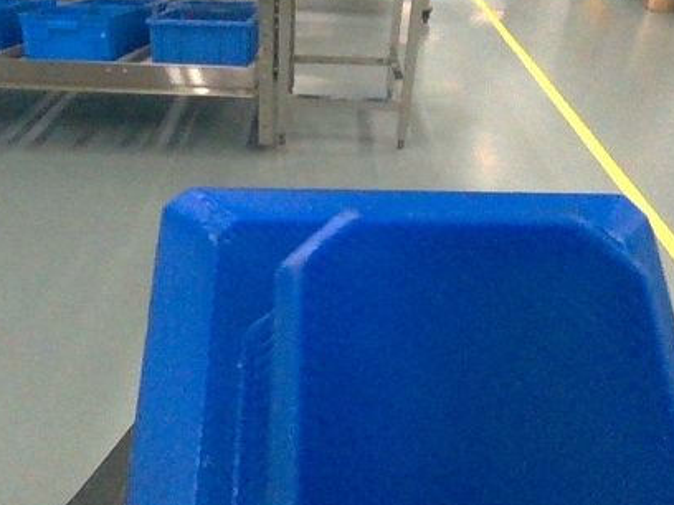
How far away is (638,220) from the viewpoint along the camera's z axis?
68 millimetres

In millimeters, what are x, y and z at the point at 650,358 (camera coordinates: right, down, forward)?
(29, 10, 63)

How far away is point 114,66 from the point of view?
7.232ft

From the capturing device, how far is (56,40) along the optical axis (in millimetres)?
2218

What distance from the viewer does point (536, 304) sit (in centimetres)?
6.4

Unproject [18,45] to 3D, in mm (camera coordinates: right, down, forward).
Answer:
(-1166, -762, 2379)

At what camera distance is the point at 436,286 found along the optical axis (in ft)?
0.207

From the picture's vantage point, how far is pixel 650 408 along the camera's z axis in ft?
0.207

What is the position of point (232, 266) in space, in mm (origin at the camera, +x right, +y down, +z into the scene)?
(-10, 1, 63)

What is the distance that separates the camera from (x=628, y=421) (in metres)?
0.063

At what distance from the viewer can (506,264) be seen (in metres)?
0.063

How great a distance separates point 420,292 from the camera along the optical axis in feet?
0.207
